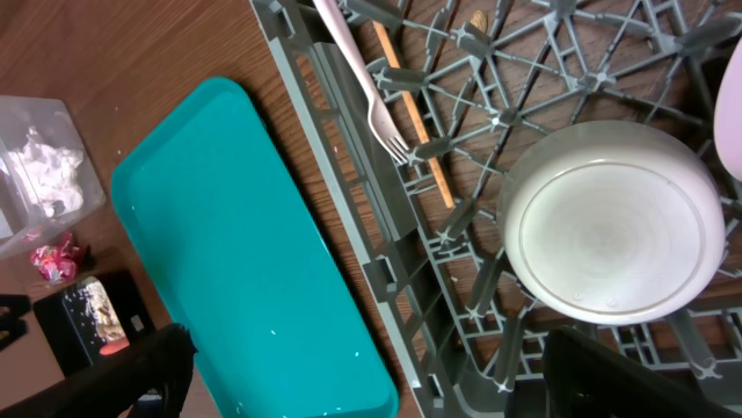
Tell me the sideways offset of the small white bowl at (611, 218) relative to the end effector. Report lengths in centimeters. A rough figure will do.
=> right by 12 centimeters
How far must the jaws travel forward to reach the level of the thin wooden chopstick? Report lengths in centimeters. A rough figure will do.
=> 22 centimeters
gripper to the fork move?? left right up down fwd back
Report lengths in centimeters. A rough figure will do.
=> right by 1 centimeter, up by 0 centimeters, forward by 23 centimeters
Suppose you drive the end effector forward by 20 centimeters. Would you still come up short of the small white bowl at (611, 218)?
=> no
What's the left-right separation from the fingertips to the thin wooden chopstick? Report lengths in centimeters. A rough figure will do.
=> right by 3 centimeters
